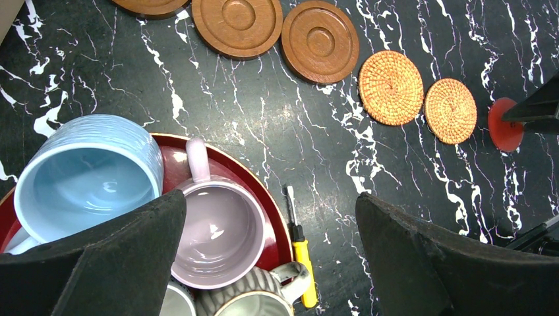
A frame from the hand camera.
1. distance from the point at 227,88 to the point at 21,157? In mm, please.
About 219 millimetres.
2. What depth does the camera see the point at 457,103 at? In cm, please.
About 42.9 centimetres.
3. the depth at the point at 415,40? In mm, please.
About 421 millimetres.
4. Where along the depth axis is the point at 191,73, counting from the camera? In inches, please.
About 12.9 inches.
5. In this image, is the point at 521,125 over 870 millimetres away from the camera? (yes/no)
No.
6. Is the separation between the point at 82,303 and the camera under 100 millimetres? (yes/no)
Yes.
